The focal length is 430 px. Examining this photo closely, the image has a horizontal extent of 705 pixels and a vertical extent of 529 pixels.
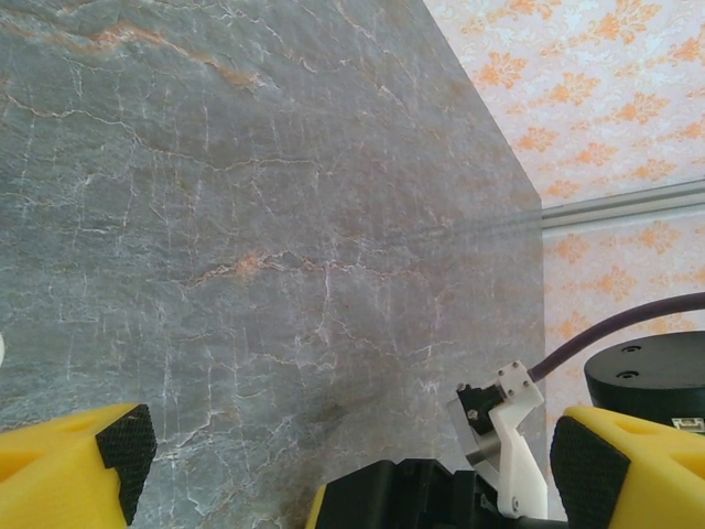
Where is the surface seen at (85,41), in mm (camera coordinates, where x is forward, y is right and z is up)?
(168, -103, 88)

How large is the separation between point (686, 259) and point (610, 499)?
720 mm

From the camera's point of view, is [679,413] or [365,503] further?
[365,503]

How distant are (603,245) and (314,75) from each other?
2.048 ft

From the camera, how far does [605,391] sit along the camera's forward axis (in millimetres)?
143

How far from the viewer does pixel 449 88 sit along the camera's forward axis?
0.466m

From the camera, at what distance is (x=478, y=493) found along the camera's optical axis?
0.186 m

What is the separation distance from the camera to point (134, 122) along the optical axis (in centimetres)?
18.1

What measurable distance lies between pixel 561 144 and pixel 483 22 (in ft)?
0.784

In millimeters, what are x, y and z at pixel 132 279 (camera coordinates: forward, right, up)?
(173, -86, -6)

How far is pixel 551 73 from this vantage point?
0.500 metres

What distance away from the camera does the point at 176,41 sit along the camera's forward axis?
201mm

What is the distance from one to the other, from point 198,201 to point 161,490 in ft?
0.406

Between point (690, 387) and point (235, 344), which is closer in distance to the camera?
point (690, 387)

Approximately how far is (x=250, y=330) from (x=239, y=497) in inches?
3.04

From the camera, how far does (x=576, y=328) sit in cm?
68.8

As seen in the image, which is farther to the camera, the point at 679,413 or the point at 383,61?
the point at 383,61

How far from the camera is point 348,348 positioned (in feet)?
0.908

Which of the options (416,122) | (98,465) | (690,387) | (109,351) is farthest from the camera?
(416,122)

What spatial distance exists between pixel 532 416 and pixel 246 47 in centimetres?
54.2

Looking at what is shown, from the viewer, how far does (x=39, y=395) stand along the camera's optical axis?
0.143m

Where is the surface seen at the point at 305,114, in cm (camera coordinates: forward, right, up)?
(26.9, -2.6, 9.4)

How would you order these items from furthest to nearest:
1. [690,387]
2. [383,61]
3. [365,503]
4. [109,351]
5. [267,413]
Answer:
[383,61] > [267,413] > [365,503] > [109,351] > [690,387]
